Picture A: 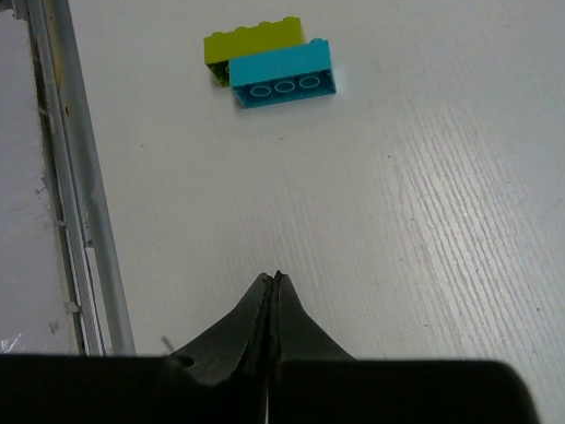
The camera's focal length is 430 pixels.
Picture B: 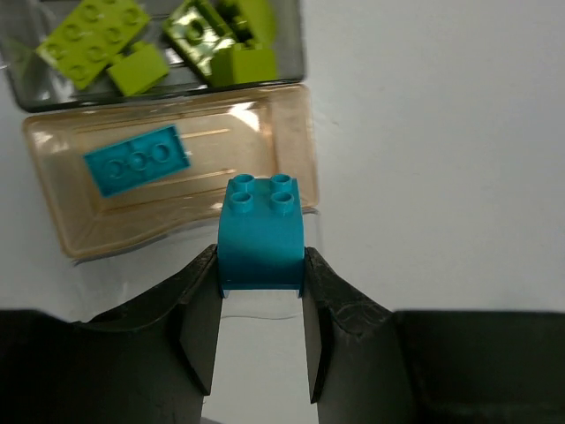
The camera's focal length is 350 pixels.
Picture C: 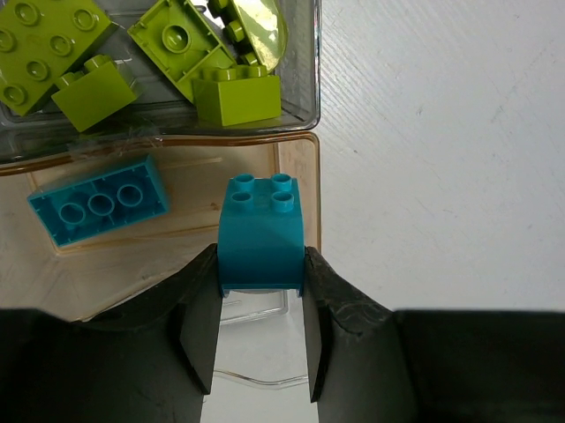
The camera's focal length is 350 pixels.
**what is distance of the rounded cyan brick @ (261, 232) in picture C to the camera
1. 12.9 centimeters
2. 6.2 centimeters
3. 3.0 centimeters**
1

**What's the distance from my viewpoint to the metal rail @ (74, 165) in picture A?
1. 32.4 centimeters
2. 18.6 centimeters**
1

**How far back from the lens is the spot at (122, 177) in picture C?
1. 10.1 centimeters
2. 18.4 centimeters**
2

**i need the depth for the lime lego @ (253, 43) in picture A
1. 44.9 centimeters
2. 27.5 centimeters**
2

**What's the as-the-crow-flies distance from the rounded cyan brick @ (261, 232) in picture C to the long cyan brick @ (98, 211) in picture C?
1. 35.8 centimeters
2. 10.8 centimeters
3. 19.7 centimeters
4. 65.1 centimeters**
2

